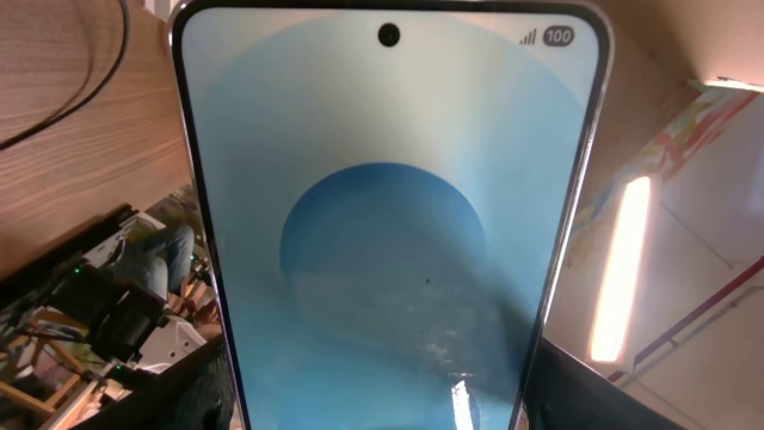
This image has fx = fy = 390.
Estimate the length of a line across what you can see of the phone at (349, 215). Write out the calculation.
True size ~ 7.0 cm
Endpoints: (202, 215), (571, 215)
Size in the image = 571 - 202 = 369 px
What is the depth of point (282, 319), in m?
0.085
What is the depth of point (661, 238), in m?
2.622
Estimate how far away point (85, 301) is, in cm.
47.0
